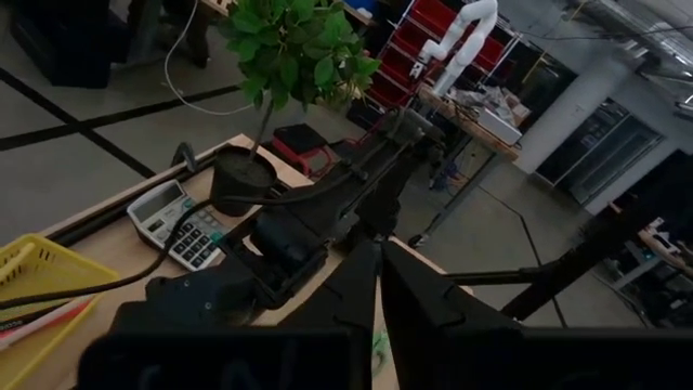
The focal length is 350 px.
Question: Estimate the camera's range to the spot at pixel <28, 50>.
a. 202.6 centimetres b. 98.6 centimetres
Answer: a.

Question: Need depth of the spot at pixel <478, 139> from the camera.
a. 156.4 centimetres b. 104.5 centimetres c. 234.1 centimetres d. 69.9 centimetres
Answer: c.

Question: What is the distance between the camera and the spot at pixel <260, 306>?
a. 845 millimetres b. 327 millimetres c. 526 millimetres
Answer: b.

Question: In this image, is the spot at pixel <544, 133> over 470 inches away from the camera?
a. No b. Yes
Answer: a.

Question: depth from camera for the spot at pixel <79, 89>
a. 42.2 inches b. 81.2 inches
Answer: b.

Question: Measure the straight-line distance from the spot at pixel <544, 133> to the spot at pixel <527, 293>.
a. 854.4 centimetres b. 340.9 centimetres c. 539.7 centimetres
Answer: c.

